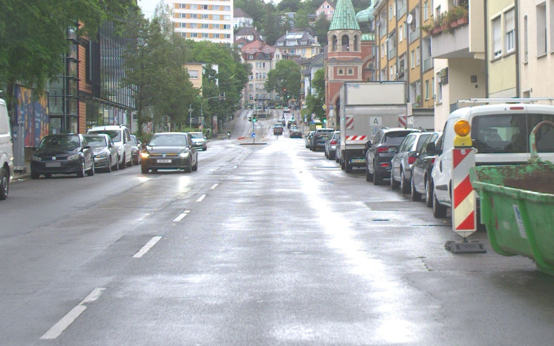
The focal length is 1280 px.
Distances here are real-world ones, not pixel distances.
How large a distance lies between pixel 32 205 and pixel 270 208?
185 inches

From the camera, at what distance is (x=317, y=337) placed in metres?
8.73

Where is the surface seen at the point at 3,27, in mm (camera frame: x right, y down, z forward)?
(-8848, -4707, 41379)

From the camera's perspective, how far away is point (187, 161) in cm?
4559

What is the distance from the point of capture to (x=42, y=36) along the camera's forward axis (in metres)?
43.1

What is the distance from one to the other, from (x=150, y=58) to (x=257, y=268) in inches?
2491

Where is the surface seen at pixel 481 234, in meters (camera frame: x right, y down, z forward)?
(2.54, 0.76, 15.87)

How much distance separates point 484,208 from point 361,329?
7.00 metres

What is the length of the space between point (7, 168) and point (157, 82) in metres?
49.4

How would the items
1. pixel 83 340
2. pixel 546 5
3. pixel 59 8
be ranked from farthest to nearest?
pixel 59 8, pixel 546 5, pixel 83 340

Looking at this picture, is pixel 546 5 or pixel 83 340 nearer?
pixel 83 340

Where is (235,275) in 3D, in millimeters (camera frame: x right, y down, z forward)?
(-419, 1021, 12773)

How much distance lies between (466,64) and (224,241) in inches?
1577

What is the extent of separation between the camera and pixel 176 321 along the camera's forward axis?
9.66m

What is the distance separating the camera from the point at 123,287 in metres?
11.9

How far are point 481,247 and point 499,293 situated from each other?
4.26 metres

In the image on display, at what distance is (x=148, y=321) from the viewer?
9662 mm

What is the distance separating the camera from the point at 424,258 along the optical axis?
1418 centimetres

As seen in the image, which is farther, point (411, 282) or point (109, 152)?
point (109, 152)

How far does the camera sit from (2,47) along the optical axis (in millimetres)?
42100

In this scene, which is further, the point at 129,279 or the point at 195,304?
the point at 129,279

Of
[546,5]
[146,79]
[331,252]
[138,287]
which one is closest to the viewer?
[138,287]

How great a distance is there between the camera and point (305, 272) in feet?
42.3
